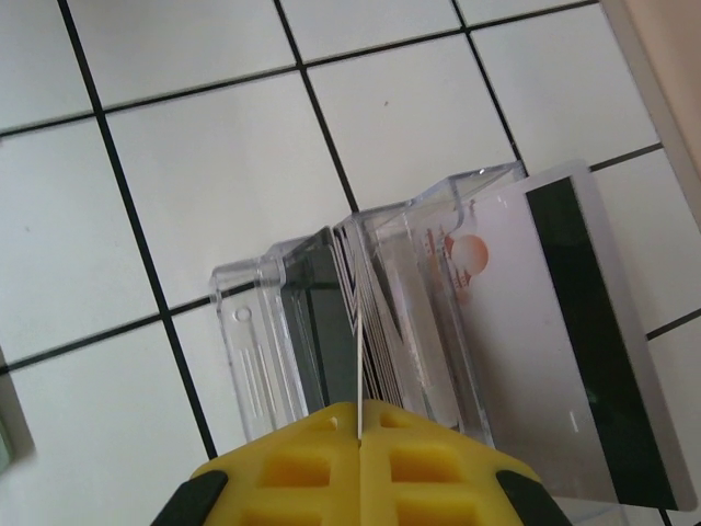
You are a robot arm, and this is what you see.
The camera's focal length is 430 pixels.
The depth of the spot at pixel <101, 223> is 19.3 cm.
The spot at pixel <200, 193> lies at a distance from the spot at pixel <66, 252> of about 6.3 cm.
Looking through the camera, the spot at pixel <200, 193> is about 20.3 cm away.
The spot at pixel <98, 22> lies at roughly 20.6 cm from the camera.
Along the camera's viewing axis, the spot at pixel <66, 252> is 18.8 cm out.
